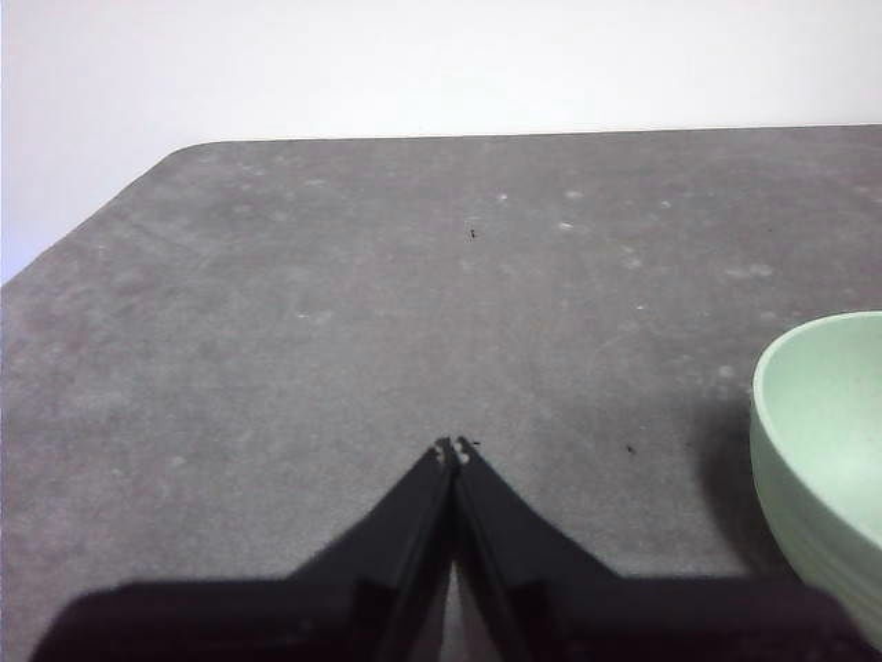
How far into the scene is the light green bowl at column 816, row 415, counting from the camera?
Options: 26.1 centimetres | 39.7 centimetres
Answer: 26.1 centimetres
